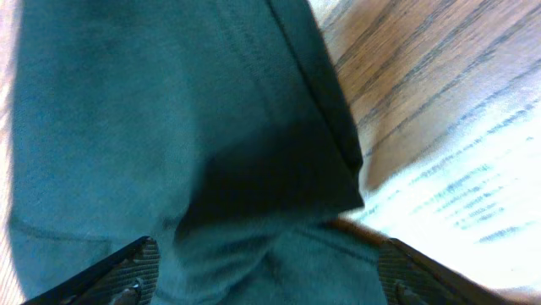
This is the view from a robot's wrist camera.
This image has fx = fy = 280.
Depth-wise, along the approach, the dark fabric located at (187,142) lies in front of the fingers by 1.4 inches.
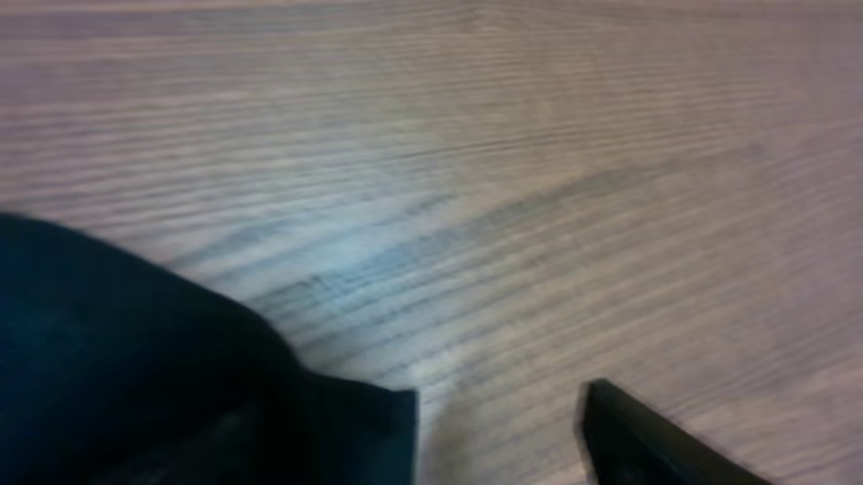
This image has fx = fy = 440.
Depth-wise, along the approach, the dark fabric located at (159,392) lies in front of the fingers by 1.4 inches.
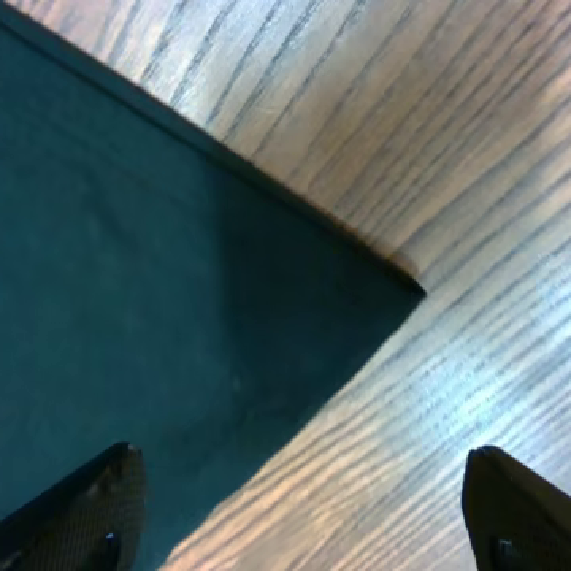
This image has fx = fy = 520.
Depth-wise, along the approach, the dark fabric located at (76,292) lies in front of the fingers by 3.8 inches.
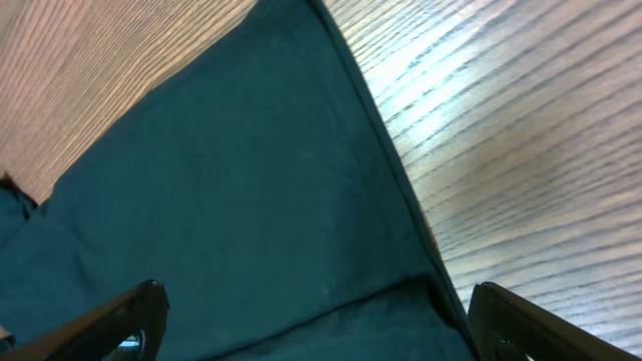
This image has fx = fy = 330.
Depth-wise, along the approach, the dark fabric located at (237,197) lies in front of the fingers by 6.0 inches.
